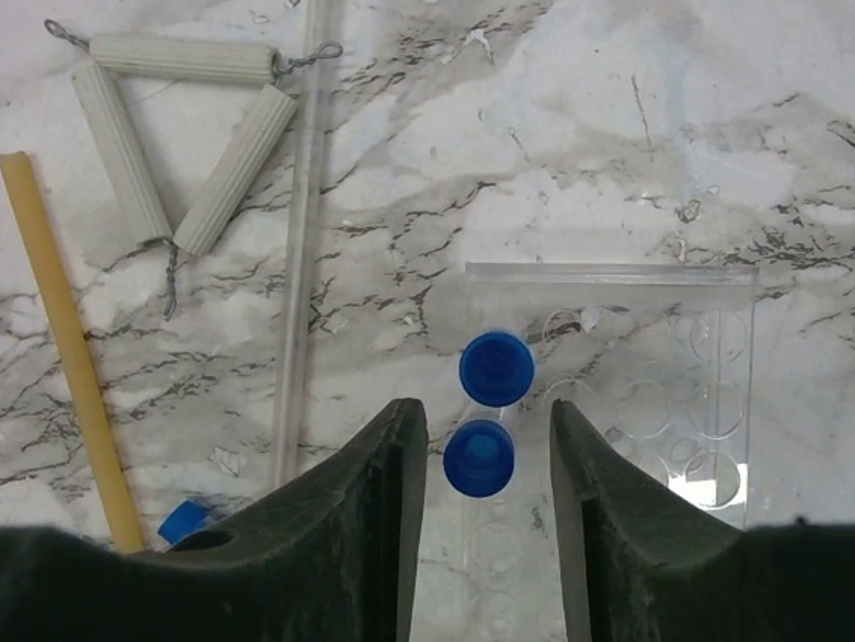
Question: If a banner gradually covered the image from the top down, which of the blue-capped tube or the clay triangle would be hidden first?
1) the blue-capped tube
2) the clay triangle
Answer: 2)

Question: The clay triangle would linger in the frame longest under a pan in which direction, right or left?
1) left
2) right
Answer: 1)

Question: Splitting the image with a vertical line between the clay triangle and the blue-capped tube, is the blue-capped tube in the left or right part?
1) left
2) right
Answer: 2)

